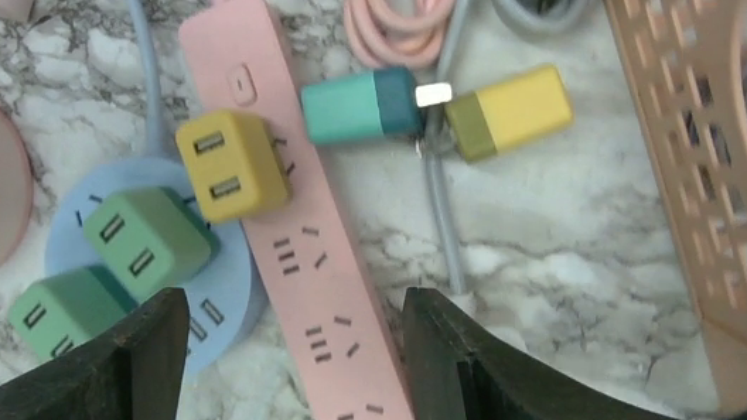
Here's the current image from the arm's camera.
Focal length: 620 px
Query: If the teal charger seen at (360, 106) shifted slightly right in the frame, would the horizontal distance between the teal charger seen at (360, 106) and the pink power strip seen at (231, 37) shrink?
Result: no
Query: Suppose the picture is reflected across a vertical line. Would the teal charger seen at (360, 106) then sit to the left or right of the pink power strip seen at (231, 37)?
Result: left
